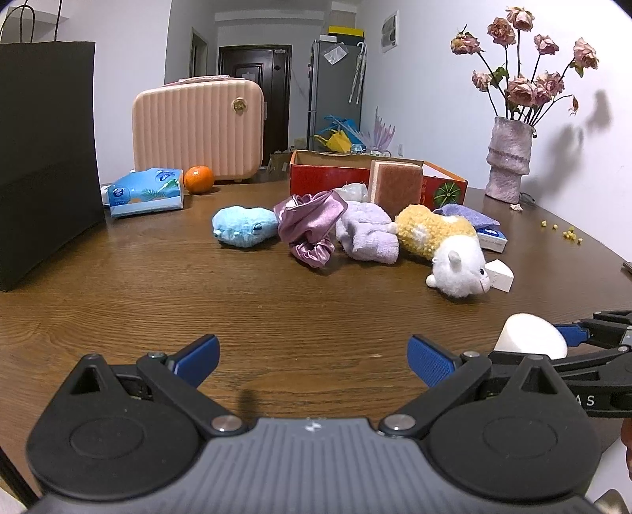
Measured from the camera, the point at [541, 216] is 63 centimeters away.
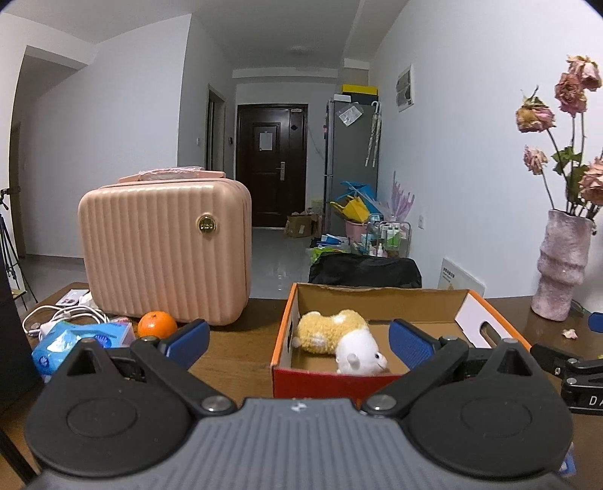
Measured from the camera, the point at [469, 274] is 118 centimeters away.
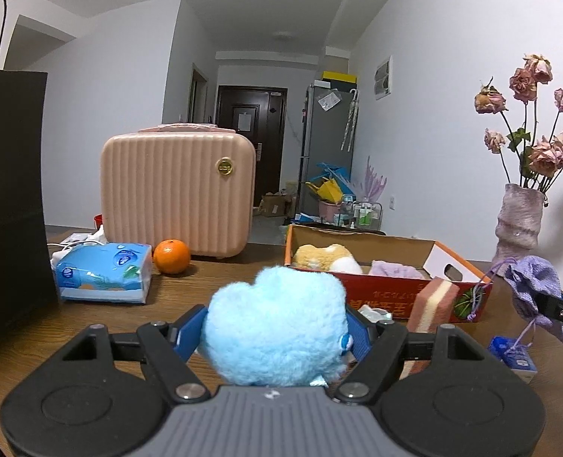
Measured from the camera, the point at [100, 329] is 8 centimeters away.
